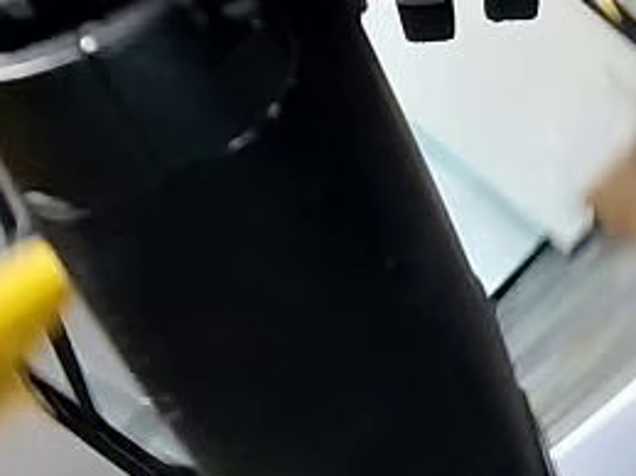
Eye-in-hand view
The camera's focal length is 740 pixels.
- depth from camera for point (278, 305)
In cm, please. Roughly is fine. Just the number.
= 6
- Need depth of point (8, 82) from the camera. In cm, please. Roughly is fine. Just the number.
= 6
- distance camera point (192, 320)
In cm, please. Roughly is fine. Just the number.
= 7
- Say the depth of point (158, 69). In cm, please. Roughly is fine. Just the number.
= 5
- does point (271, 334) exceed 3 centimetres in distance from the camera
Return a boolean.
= true
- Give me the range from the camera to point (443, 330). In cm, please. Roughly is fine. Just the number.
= 7
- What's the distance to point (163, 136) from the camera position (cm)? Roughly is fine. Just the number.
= 6
